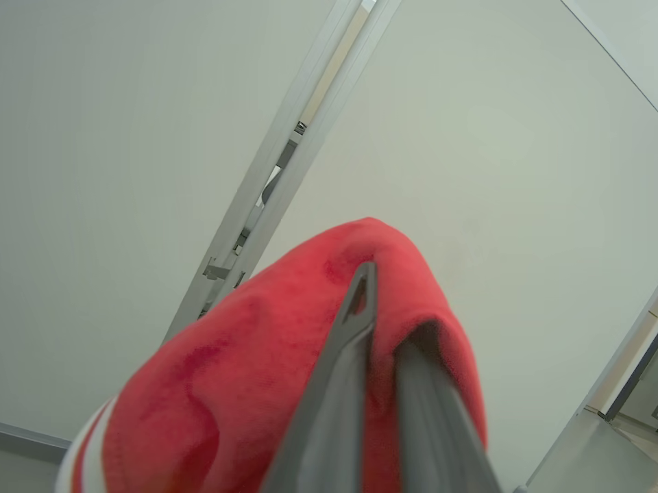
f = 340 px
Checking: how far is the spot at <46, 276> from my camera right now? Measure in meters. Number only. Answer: 0.578
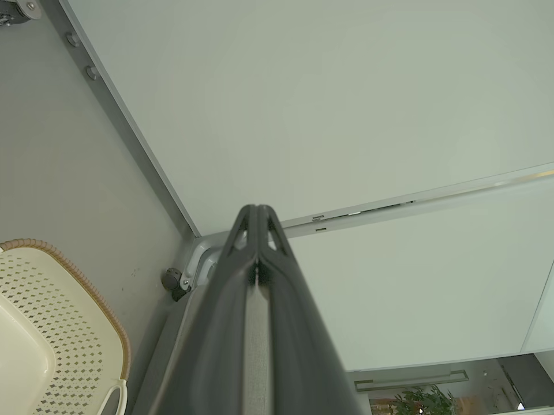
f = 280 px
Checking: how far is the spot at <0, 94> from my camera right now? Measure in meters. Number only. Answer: 0.455
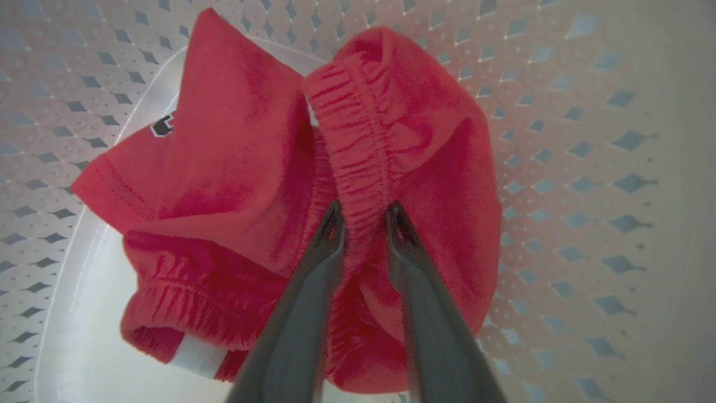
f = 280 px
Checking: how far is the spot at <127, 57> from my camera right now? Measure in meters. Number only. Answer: 0.109
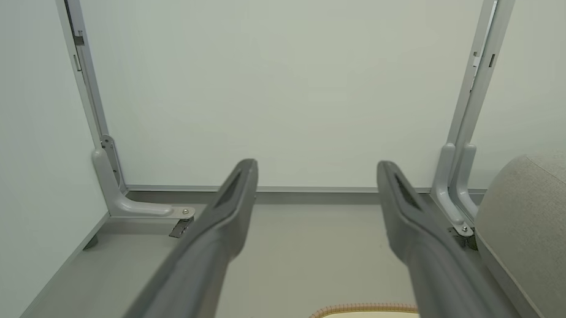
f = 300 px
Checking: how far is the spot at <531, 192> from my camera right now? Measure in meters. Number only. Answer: 0.538
